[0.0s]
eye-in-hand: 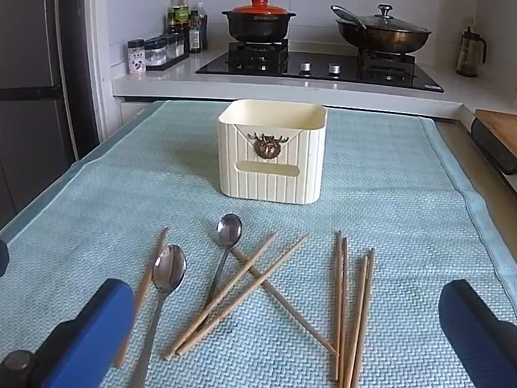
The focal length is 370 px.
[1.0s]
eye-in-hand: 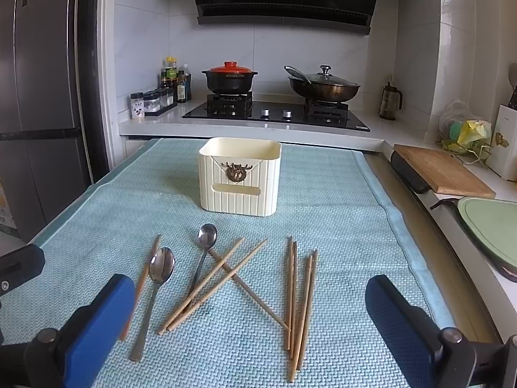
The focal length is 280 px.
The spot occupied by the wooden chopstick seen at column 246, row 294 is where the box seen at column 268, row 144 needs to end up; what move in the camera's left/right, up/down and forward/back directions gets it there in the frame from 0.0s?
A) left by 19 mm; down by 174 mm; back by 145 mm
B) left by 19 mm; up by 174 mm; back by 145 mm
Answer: A) left by 19 mm; down by 174 mm; back by 145 mm
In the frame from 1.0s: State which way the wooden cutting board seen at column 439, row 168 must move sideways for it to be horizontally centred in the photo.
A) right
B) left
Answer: B) left
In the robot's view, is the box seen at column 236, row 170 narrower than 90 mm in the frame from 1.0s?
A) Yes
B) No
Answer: B) No
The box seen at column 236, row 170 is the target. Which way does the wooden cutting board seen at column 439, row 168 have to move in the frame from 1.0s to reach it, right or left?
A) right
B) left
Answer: B) left
